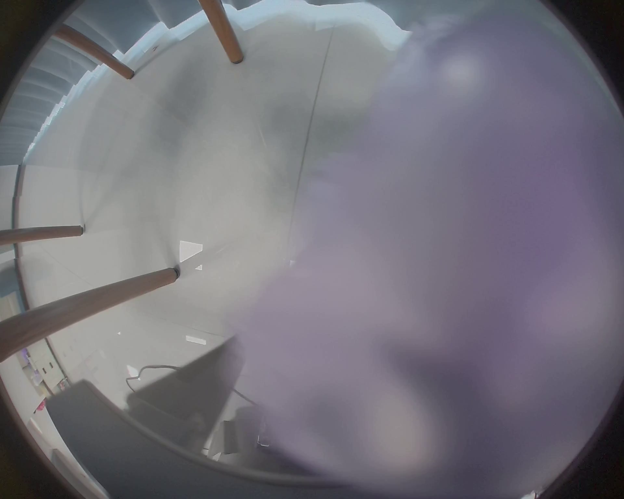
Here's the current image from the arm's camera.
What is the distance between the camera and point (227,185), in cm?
24.0 cm
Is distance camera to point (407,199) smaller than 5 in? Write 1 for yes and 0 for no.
0
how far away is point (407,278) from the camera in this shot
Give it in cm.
29.0 cm
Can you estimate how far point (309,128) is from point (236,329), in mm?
375 mm
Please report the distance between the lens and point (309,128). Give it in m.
0.234 m
